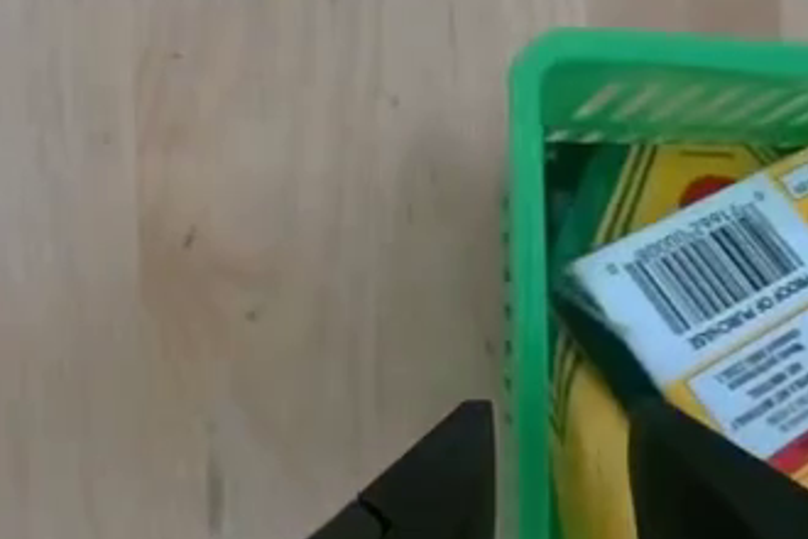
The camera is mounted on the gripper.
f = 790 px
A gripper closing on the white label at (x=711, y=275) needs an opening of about 2.1cm.
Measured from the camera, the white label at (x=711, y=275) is 11.9cm away.
